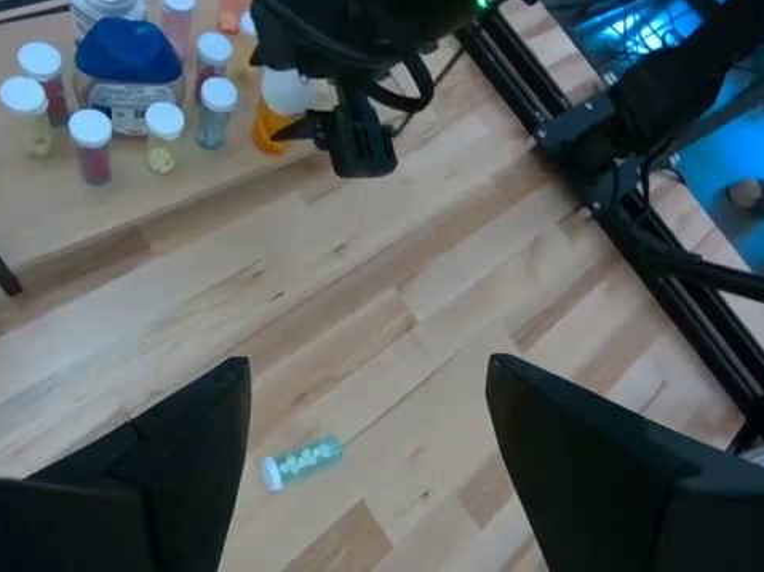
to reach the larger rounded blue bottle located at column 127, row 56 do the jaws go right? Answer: no
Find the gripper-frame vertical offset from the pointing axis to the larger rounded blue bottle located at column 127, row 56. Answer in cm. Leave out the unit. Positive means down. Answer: -8.4
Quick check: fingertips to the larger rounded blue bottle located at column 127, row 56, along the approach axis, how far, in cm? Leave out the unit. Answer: 27.9
